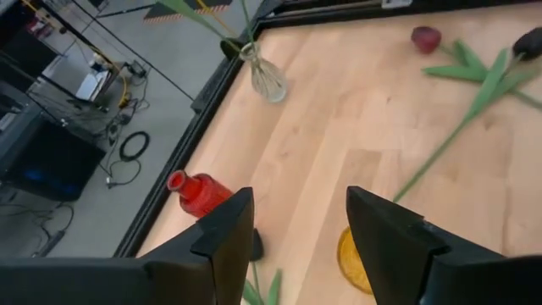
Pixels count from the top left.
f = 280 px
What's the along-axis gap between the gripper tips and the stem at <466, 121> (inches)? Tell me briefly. Approx. 10.0 inches.
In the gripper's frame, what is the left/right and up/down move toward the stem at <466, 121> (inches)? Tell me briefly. Go 9.5 inches to the right and 1.0 inches down.
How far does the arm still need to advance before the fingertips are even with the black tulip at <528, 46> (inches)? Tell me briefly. Looks like 10.9 inches.
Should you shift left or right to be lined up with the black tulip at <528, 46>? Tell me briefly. Right, I think.
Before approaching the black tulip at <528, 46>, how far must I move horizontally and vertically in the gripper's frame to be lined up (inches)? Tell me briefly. Move 12.3 inches to the right and 2.7 inches up.
